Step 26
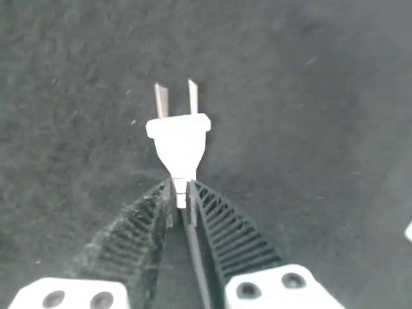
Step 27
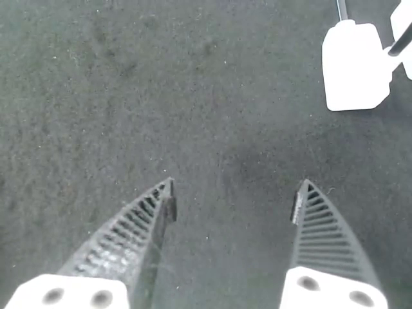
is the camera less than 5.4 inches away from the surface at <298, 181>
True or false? False.
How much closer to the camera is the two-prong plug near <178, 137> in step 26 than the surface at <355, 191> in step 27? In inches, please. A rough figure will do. 2 inches.
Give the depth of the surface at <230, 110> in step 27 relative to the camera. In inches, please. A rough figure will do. 8 inches.
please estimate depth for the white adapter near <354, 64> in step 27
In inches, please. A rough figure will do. 7 inches.
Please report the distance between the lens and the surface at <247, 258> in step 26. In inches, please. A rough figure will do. 3 inches.
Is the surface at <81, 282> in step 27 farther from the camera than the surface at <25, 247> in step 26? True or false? False.
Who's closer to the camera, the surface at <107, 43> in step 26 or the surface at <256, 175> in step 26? The surface at <107, 43> in step 26.
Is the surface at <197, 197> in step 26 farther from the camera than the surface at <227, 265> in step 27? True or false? False.
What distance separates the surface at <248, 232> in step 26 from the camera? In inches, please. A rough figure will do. 4 inches.
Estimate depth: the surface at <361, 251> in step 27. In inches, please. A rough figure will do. 3 inches.
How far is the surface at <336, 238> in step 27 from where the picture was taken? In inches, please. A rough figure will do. 4 inches.
